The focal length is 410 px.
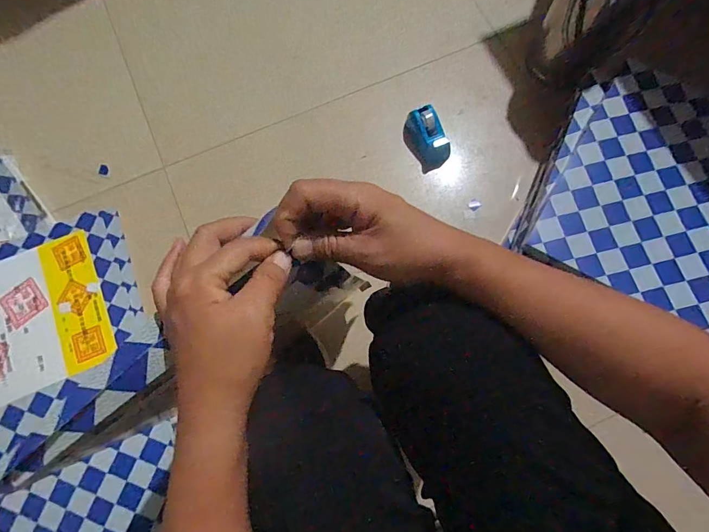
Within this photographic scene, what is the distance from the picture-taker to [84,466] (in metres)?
0.709

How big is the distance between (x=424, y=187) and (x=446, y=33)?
17.42 inches

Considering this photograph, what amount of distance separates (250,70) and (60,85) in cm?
43.7

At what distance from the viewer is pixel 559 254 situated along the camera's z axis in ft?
2.103

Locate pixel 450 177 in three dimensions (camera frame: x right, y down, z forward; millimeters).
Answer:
(200, -185, 855)

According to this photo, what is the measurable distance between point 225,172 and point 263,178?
0.274 ft

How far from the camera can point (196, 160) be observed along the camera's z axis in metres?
0.886

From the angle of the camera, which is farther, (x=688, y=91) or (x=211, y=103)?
(x=211, y=103)

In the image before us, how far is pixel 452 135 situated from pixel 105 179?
0.741 meters

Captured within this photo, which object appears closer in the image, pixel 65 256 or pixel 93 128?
pixel 65 256

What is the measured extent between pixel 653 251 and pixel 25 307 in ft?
3.591

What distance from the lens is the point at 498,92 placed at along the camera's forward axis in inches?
35.44

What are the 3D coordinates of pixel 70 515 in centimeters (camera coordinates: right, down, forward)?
(-47.3, 41.5, 69.0)

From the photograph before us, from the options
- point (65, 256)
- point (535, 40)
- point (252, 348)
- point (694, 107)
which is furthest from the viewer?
point (535, 40)

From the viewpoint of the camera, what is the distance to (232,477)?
246 millimetres

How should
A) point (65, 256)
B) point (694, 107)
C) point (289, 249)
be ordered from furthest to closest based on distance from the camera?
point (65, 256)
point (694, 107)
point (289, 249)

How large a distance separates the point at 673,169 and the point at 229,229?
74.1cm

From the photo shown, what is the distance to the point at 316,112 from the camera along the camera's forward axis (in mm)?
883

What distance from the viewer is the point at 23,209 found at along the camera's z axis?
32.51 inches

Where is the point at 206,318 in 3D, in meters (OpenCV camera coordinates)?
(-0.088, 0.031, 0.246)

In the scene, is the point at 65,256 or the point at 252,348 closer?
the point at 252,348

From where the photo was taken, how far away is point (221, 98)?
94.6cm

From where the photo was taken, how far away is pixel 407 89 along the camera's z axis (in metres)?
0.914
